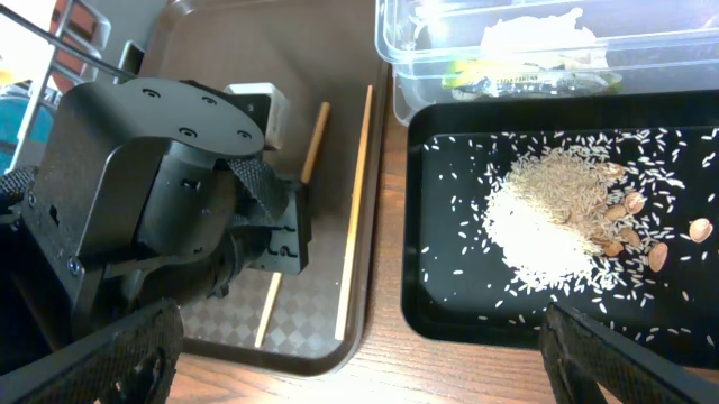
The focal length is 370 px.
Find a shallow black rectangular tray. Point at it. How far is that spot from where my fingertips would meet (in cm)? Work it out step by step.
Where the fingertips would meet: pixel (355, 334), depth ≈ 9.5 cm
Shallow black rectangular tray: pixel (445, 301), depth ≈ 29.8 cm
Forward = object depth - fingertip depth = 29.8 - 9.5 = 20.3 cm
Right of the fingertips ≈ 7.3 cm
Down from the fingertips ≈ 4.8 cm
Straight-line distance = √(forward² + right² + down²) = √(20.3² + 7.3² + 4.8²) = 22.1 cm
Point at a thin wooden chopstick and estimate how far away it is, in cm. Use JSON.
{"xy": [345, 287], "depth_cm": 31.6}
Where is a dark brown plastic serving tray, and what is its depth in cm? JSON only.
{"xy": [293, 44], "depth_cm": 40.2}
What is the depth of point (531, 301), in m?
0.282
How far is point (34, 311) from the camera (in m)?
0.139
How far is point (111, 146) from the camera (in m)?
0.114
